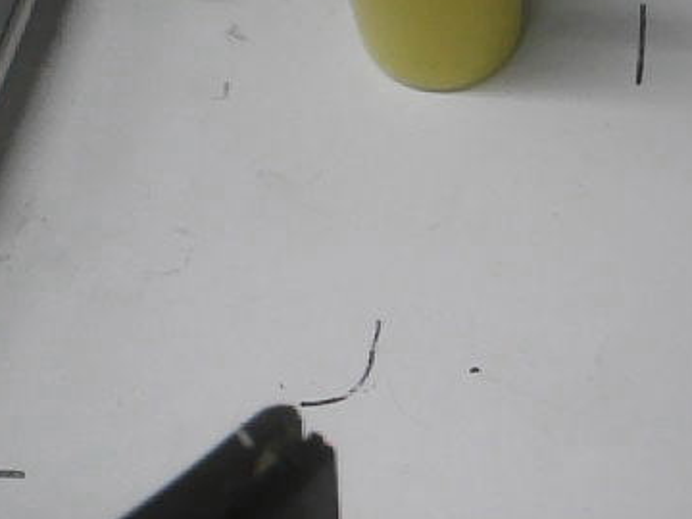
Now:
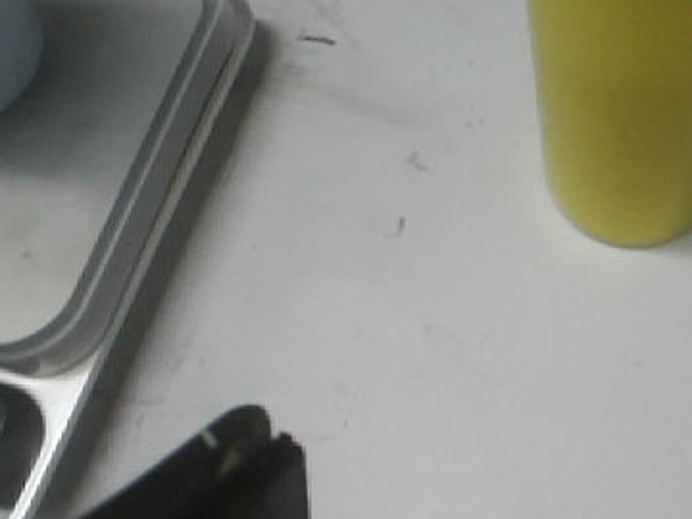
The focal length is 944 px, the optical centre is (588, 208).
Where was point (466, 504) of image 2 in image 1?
[307, 315]
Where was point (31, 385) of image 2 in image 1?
out of view
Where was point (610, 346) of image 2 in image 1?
[429, 174]
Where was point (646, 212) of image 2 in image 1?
[448, 48]
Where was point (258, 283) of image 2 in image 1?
[93, 149]
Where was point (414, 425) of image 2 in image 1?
[254, 256]
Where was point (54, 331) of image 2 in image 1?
out of view
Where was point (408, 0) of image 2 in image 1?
out of view
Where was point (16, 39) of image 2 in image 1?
out of view
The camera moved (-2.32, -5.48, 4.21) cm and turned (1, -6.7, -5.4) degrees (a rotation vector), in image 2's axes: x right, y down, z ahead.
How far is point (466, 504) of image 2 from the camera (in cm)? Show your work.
Match in image 1: (307, 315)
Lens distortion: small
Corrected for the turn = (307, 315) rotated by (-1, 6.7, 5.4) degrees = (414, 307)
Parallax in y = 307 − 504 = -197 px
Pixels from centre = 307 − 208 = 99 px
Depth = (focal length × move down − pixels from centre × move ahead) / parallax = (944 × (-5.48) − 99 × 4.21) / (-197) = (-5173.12 − 416.79) / (-197) = -5589.91 / (-197) = 28.4 cm
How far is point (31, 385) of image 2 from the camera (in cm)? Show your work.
Match in image 1: out of view, so can't triangulate
Depth ≈ 28.1 cm
